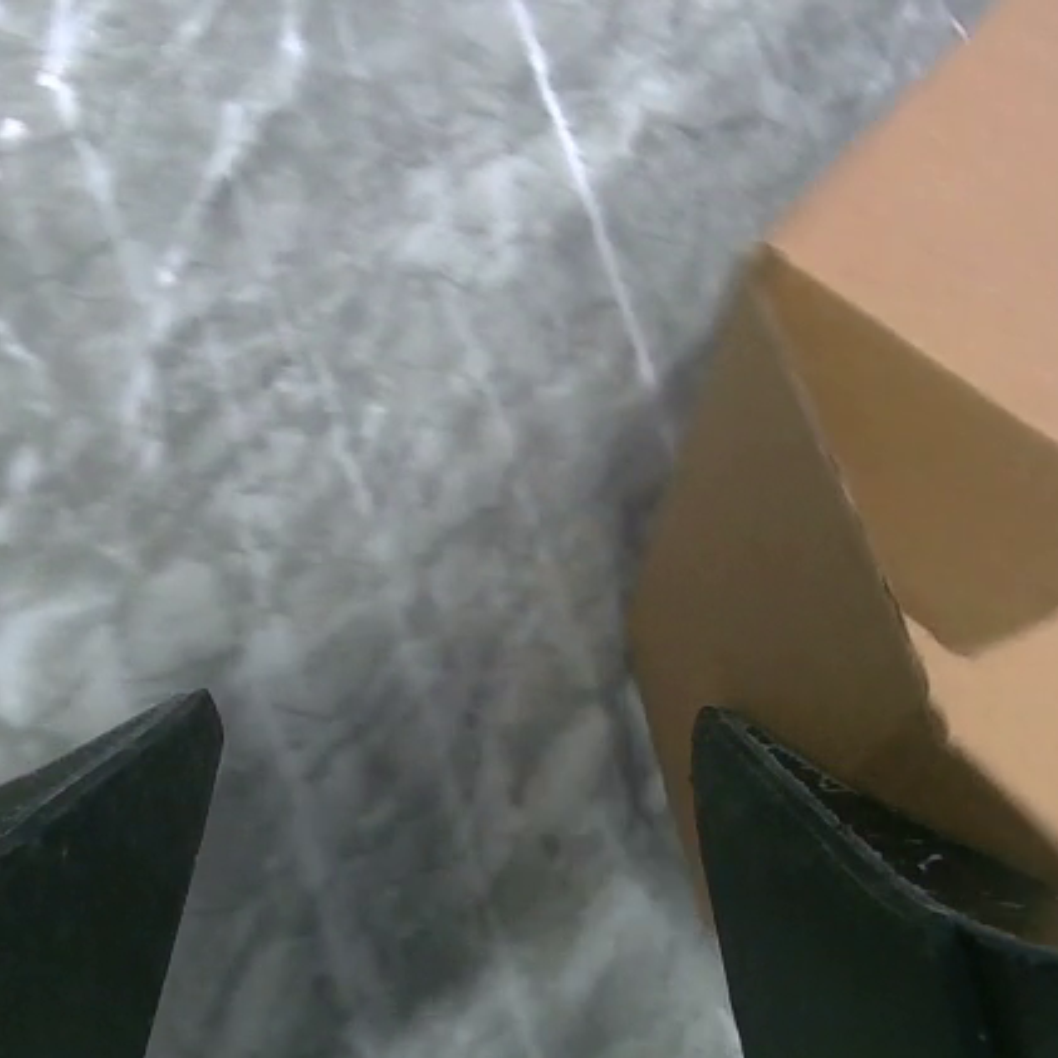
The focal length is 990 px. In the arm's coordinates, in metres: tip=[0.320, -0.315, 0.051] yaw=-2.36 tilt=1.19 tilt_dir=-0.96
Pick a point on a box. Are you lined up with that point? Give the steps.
Box: pixel (941, 554)
Spot straight below the gripper: (382, 754)
Offset right in the image ~ 0.055 m
Offset up in the image ~ 0.021 m
Image right, in the arm's axes = (cos(yaw), sin(yaw)) = (cos(-2.36), sin(-2.36)) = (-0.710, -0.704)
Image up, in the arm's axes = (-sin(yaw), cos(yaw)) = (0.704, -0.710)
Move = offset right * image right + offset up * image up = 0.055 * (-0.710, -0.704) + 0.021 * (0.704, -0.710) = (-0.024, -0.054) m
Target = tip + move = (0.320, -0.315) + (-0.024, -0.054) = (0.296, -0.369) m
Length of the move = sqrt((-0.024)**2 + (-0.054)**2) = 0.059 m
Lined up (within 0.02 m)? 0.059 >= 0.02, so no
